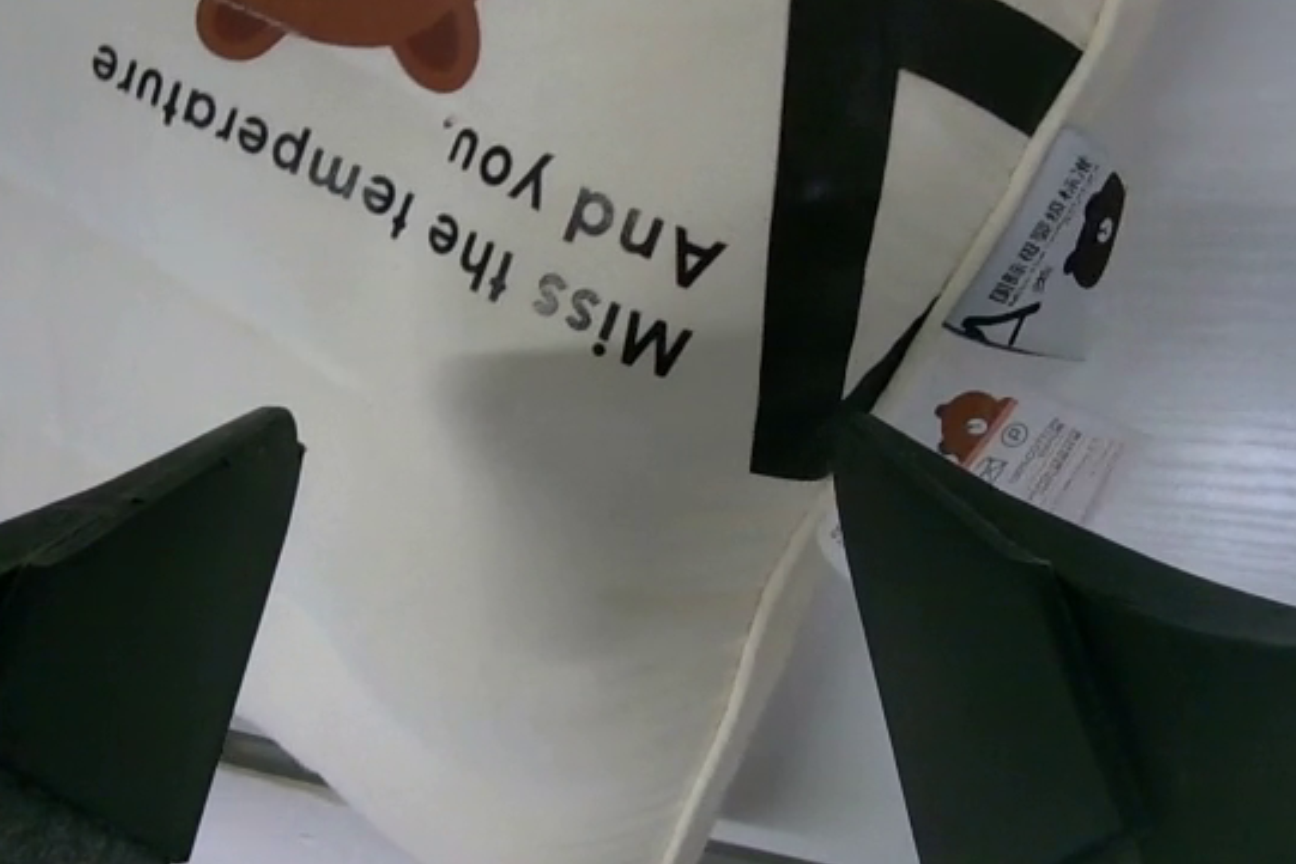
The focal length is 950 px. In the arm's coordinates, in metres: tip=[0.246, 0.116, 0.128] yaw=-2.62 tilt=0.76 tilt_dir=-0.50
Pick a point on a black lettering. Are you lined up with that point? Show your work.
Black lettering: pixel (293, 144)
Spot straight below the gripper: (600, 414)
Offset right in the image ≈ -0.066 m
Offset up in the image ≈ 0.042 m
Image right, in the arm's axes = (cos(yaw), sin(yaw)) = (cos(-2.62), sin(-2.62)) = (-0.867, -0.498)
Image up, in the arm's axes = (-sin(yaw), cos(yaw)) = (0.498, -0.867)
Move = offset right * image right + offset up * image up = -0.066 * (-0.867, -0.498) + 0.042 * (0.498, -0.867) = (0.078, -0.004) m
New position = tip + move = (0.246, 0.116) + (0.078, -0.004) = (0.324, 0.112) m
Length of the move = sqrt(0.078^2 + (-0.004)^2) = 0.078 m
Lined up (within 0.02 m)? 0.078 >= 0.02, so no
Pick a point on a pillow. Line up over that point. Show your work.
Pillow: pixel (521, 113)
Spot straight below the gripper: (600, 414)
Offset right in the image ≈ -0.016 m
Offset up in the image ≈ 0.049 m
Image right, in the arm's axes = (cos(yaw), sin(yaw)) = (cos(-2.62), sin(-2.62)) = (-0.867, -0.498)
Image up, in the arm's axes = (-sin(yaw), cos(yaw)) = (0.498, -0.867)
Move = offset right * image right + offset up * image up = -0.016 * (-0.867, -0.498) + 0.049 * (0.498, -0.867) = (0.038, -0.035) m
New position = tip + move = (0.246, 0.116) + (0.038, -0.035) = (0.284, 0.081) m
Length of the move = sqrt(0.038^2 + (-0.035)^2) = 0.052 m
Already lined up (within 0.02 m)? 0.052 >= 0.02, so no
